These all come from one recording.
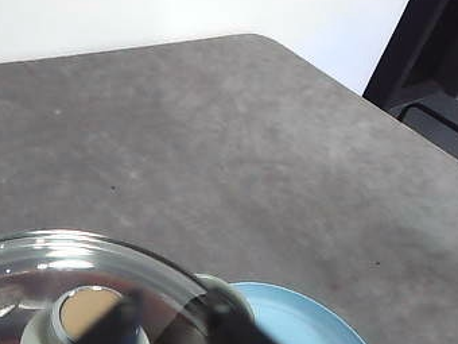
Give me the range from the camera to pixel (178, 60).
Approx. 1048 mm.

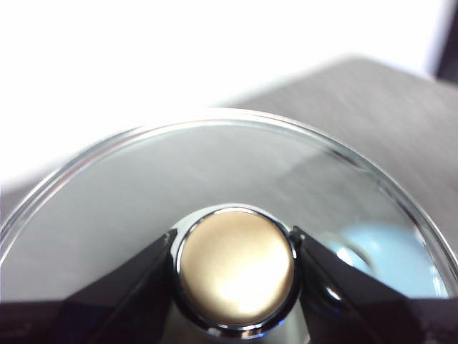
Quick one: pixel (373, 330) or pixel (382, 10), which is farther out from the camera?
Pixel (382, 10).

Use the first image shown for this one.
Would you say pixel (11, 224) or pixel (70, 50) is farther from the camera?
Pixel (70, 50).

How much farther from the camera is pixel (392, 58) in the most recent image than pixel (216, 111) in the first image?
272 mm.

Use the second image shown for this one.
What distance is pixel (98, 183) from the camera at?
Approx. 648 mm.

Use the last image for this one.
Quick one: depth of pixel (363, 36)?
Approx. 1085 mm.

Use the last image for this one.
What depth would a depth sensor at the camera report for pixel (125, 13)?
Approx. 614 mm.

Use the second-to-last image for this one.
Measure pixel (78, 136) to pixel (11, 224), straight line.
Approx. 197 mm.

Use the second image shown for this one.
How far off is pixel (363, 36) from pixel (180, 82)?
Approx. 691 mm.

